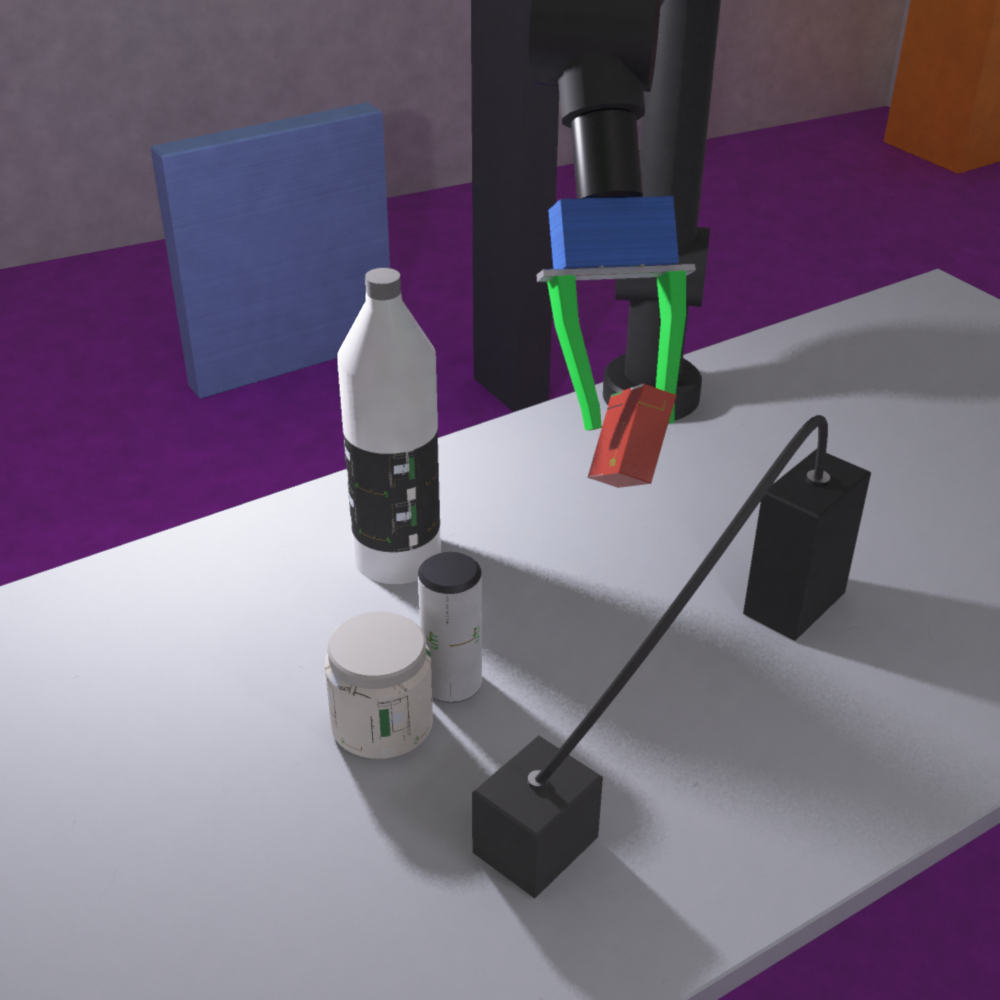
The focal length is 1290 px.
1. Would you say the bottle @ (390, 435) or the box @ (632, 436) is farther from the camera?
the bottle
2. Is the spot at (221, 934) less than 50 centimetres from the camera? Write 1 for yes and 0 for no.
0
3. Quick sanity check: the spot at (945, 547) more than 70 centimetres out from the camera? Write 1 for yes and 0 for no.
1
4. Which sits further from the lens, the spot at (887, 829) or the spot at (378, 580)?
the spot at (378, 580)
5. How far do you reckon the box @ (632, 436) is from the spot at (945, 547)? Round it. Don't use digits.
forty-nine centimetres
6. Between the spot at (493, 253) and the jar @ (379, 685), which is at greater depth?
the spot at (493, 253)
7. What is the distance between the bottle @ (390, 435) and the can @ (452, 623), measured point to point? Round it. Don't use digits.
nineteen centimetres
8. Tell me how far it is between the jar @ (379, 685) and the spot at (217, 788). Round it. Don't use digits.
sixteen centimetres
